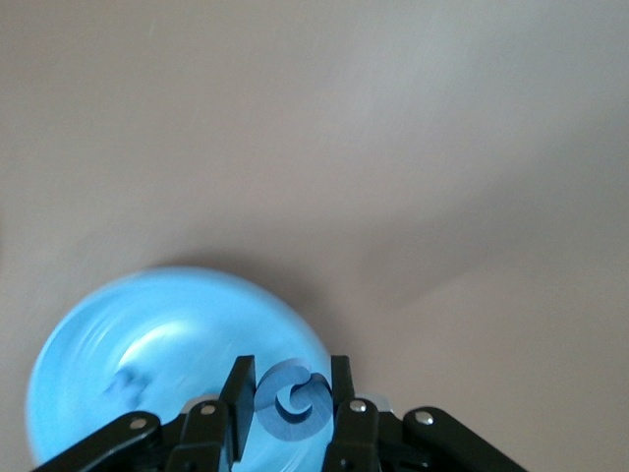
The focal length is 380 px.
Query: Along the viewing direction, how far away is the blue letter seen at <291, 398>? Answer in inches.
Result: Somewhere near 5.9 inches.
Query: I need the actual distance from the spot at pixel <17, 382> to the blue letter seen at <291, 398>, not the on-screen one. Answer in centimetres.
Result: Looks like 23.4 centimetres.
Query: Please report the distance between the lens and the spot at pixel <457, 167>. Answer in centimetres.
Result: Depth: 23.5 centimetres.
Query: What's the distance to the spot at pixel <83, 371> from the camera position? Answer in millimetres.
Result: 249 millimetres from the camera.
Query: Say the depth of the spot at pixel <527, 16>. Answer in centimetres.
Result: Estimated at 22.0 centimetres.
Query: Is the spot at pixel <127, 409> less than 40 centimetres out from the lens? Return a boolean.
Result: true
